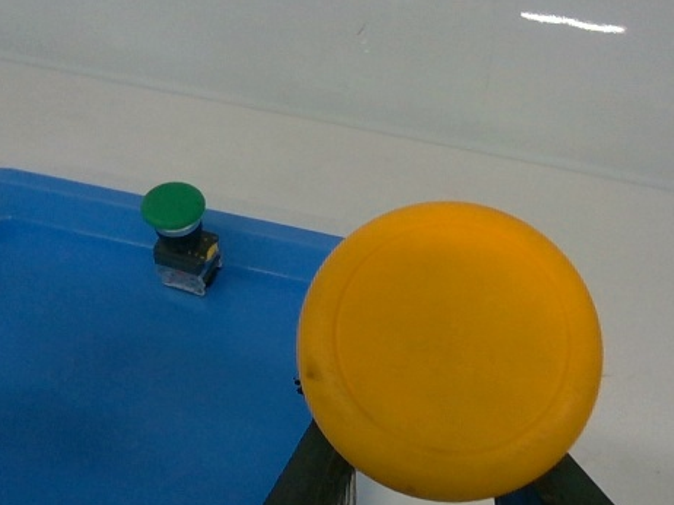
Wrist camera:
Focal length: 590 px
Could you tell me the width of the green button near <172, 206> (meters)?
I'd estimate 0.037 meters.
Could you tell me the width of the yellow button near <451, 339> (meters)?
I'd estimate 0.037 meters.
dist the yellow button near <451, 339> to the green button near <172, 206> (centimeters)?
It comes to 30.9 centimeters.
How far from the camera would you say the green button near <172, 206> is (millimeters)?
346 millimeters.
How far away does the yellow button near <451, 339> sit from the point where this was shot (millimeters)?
I'd estimate 69 millimeters.
